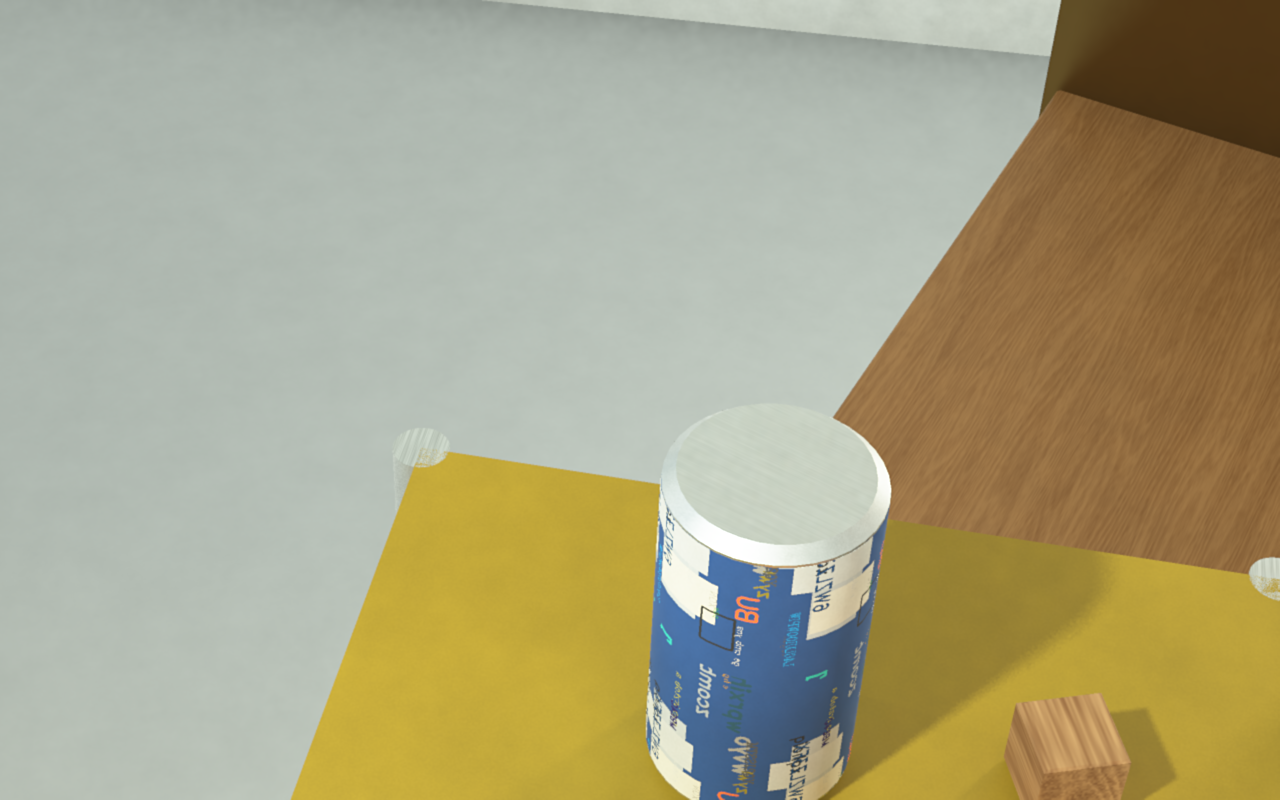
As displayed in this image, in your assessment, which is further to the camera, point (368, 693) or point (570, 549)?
point (570, 549)

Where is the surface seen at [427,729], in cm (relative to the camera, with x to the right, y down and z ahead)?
(-6.8, 10.6, 71.8)

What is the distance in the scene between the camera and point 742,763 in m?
0.674

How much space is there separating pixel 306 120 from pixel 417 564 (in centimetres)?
250.2

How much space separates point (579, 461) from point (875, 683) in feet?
6.449

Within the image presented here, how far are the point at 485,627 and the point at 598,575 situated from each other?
1.79 inches

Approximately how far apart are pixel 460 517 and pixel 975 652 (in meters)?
0.186

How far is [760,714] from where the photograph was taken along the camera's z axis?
658mm

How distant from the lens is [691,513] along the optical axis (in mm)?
624

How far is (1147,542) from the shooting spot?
1328 millimetres

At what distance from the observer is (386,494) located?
264.5 cm

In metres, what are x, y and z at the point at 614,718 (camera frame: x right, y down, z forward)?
(-0.008, 0.104, 0.724)

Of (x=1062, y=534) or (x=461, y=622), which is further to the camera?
(x=1062, y=534)

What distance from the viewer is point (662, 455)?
8.897 ft

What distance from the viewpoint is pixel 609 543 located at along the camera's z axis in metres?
0.782

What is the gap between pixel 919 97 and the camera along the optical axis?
3.298m

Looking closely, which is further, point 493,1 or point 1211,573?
point 493,1
